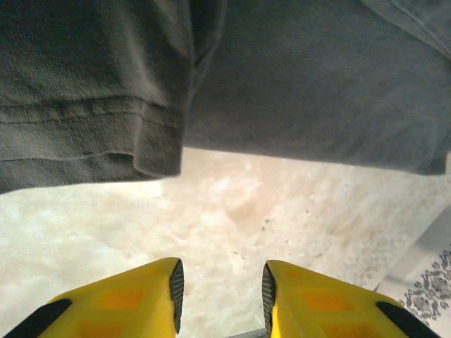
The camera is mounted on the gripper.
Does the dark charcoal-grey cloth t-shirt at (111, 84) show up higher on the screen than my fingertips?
Yes.
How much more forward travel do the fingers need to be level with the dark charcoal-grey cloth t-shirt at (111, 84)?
4 cm.
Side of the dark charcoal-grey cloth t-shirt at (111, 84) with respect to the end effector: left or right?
Left, no doubt.
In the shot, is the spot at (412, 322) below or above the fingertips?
In the shot, the spot at (412, 322) is below the fingertips.
